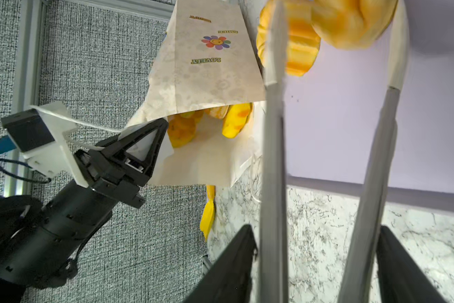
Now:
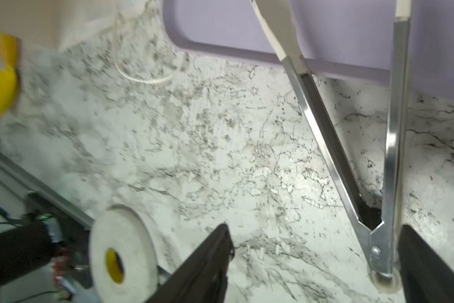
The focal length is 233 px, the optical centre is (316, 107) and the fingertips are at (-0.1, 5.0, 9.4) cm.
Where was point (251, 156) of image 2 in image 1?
[341, 270]
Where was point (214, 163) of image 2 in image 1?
[318, 275]
